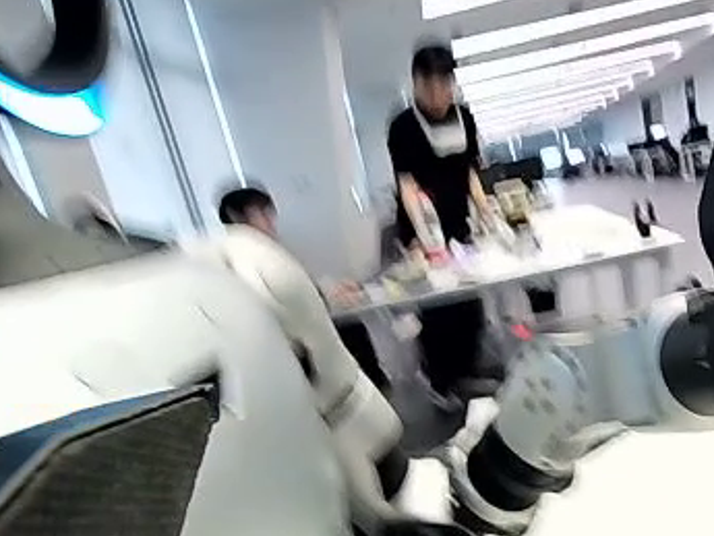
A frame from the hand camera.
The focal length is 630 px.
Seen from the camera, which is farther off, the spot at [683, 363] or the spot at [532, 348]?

spot at [532, 348]

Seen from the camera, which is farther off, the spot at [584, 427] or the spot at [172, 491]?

spot at [584, 427]

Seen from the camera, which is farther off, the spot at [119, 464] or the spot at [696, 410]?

spot at [696, 410]

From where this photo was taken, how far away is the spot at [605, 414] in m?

0.294

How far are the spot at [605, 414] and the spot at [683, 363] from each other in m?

0.054

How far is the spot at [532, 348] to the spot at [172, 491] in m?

0.273

